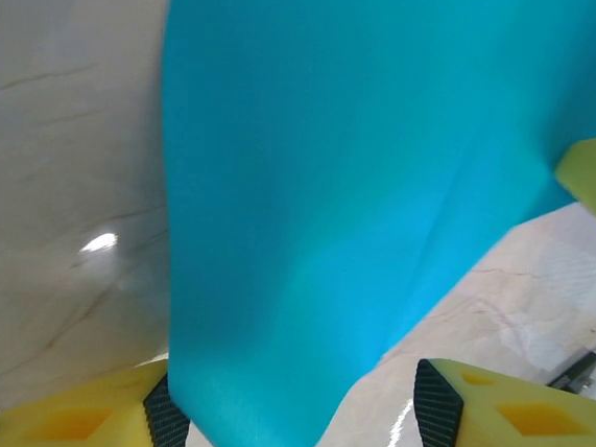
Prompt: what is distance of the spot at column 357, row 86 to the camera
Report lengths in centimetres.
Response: 9.2 centimetres

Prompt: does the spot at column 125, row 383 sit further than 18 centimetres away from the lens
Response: No

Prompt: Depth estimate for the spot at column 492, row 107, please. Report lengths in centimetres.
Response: 12.6 centimetres

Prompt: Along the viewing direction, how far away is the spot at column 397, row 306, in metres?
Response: 0.143 metres

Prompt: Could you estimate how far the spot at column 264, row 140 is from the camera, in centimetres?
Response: 8.4 centimetres

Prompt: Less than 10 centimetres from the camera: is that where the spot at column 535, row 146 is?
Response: No

